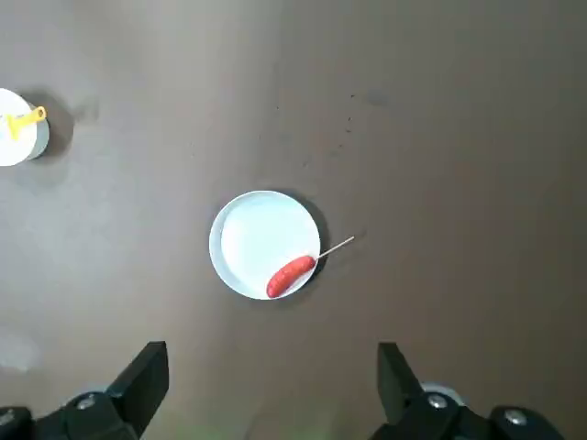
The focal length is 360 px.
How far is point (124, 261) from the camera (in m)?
0.615
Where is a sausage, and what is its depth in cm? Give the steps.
Position in the image: (296, 268)
Edges: (267, 293), (310, 256)
Apparent size = sqrt((310 - 267)^2 + (293 - 256)^2) = 57 px
True size ≈ 9.4 cm
Distance from the camera = focal length * true size / apparent size = 360 * 9.4 / 57 = 59.4 cm
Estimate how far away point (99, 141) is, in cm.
59.1
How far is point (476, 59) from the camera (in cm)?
55.0
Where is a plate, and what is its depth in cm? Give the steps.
Position in the image: (263, 229)
Edges: (220, 276), (301, 204)
Apparent size = sqrt((301 - 220)^2 + (276 - 204)^2) = 108 px
True size ≈ 18.1 cm
Distance from the camera = focal length * true size / apparent size = 360 * 18.1 / 108 = 60.3 cm
